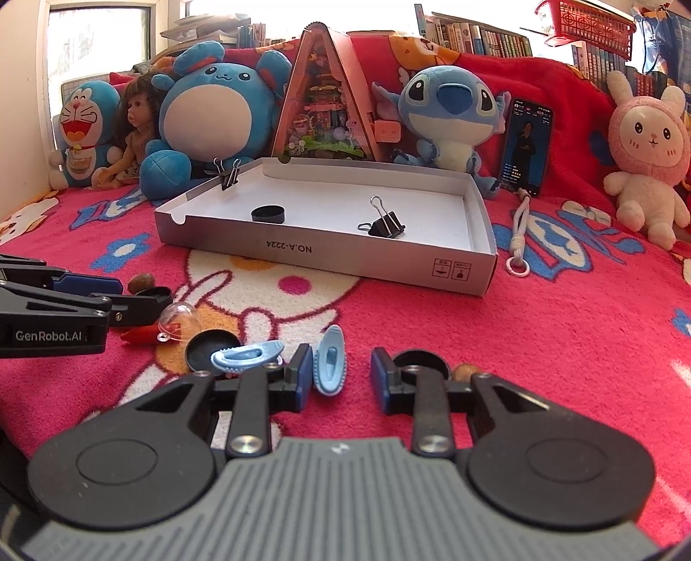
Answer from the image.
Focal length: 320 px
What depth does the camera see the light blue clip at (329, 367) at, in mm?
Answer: 152 millimetres
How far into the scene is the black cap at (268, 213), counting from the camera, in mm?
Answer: 330 millimetres
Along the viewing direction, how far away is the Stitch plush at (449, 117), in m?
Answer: 0.380 metres
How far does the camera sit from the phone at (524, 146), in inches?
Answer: 17.5 inches
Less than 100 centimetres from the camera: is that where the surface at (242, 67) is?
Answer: yep
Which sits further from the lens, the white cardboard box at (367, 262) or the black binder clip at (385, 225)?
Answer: the black binder clip
